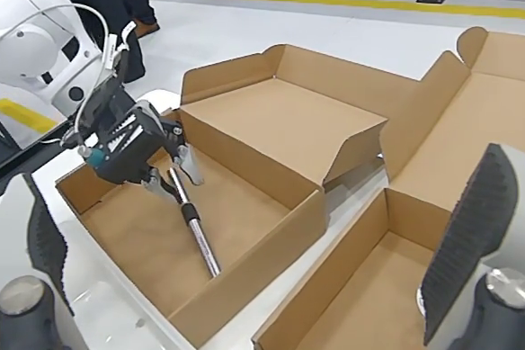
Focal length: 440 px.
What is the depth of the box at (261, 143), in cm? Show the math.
Physical size ≈ 41.4 cm
Edges: (122, 270), (350, 63)
Size in pixels = √((350 - 122)² + (270 - 63)²) = 308 px
Depth = focal length × physical size / size in pixels = 440 × 41.4 / 308 = 59.1 cm
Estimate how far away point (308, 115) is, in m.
0.636
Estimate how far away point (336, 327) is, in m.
0.404
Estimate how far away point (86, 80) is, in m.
0.458
